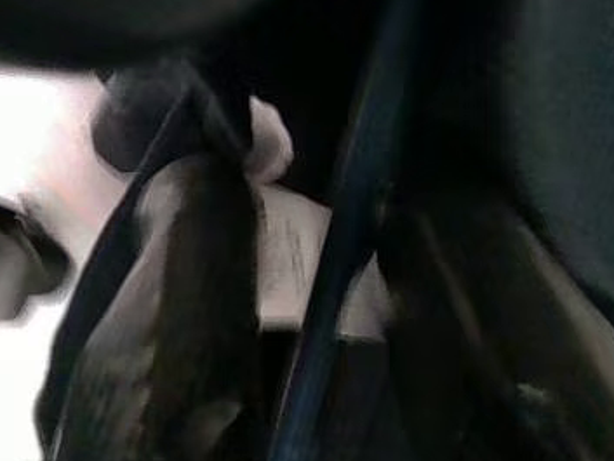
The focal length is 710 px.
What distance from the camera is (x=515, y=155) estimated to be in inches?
3.39

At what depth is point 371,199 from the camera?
90 millimetres

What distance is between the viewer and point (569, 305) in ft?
0.251

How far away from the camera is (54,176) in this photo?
2.172 ft
